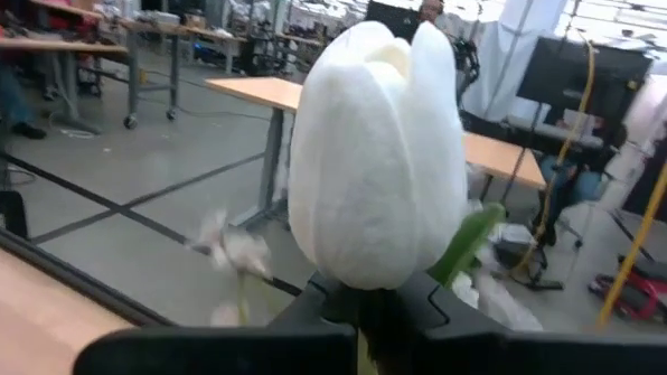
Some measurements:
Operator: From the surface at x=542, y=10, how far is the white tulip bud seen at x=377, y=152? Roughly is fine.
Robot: Roughly 11 ft.
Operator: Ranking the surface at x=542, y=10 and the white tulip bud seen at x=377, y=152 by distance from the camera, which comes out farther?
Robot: The surface at x=542, y=10.
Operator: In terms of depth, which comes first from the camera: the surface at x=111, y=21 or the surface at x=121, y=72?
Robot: The surface at x=111, y=21.
